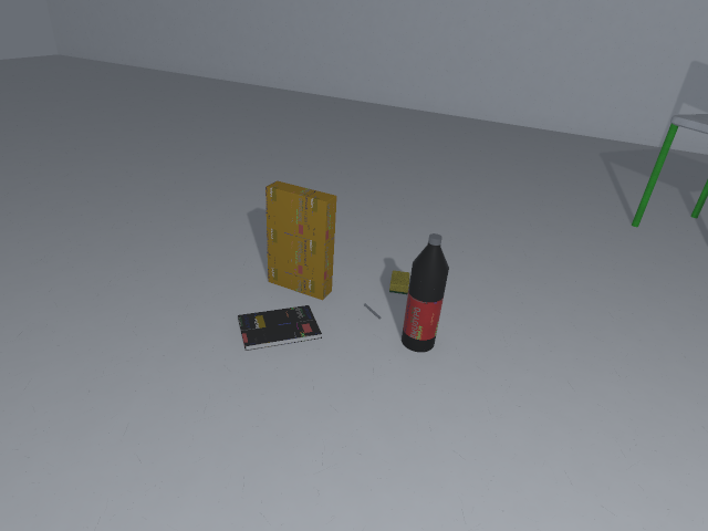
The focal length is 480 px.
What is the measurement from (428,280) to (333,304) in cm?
36.4

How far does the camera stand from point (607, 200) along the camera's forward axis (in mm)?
2295

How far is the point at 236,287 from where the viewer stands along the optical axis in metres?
1.43

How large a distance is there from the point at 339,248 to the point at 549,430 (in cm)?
91.3

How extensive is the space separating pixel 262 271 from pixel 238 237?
25.8 cm

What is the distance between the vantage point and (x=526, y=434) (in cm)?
101.7

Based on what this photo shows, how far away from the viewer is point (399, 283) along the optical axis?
145.4cm

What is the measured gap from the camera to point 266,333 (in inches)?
48.36

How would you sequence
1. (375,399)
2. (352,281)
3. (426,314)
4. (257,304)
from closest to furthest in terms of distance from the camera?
(375,399) → (426,314) → (257,304) → (352,281)

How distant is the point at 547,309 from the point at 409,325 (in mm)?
502

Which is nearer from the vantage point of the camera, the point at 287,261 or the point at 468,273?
the point at 287,261

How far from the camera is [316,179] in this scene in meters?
2.28

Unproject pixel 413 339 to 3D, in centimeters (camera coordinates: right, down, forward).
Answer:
(15.0, 18.7, 121.2)

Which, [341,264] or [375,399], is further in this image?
[341,264]

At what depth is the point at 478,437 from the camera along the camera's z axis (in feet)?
3.28

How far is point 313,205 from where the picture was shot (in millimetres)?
1268

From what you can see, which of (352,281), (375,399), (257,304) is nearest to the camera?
(375,399)

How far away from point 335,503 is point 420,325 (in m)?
0.48

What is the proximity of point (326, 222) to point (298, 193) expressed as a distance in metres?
0.11

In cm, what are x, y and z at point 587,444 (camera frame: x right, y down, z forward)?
(49.3, 37.6, 100.5)

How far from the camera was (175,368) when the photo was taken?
1.12 metres

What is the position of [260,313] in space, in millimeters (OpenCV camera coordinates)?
(-255, 131, 1301)
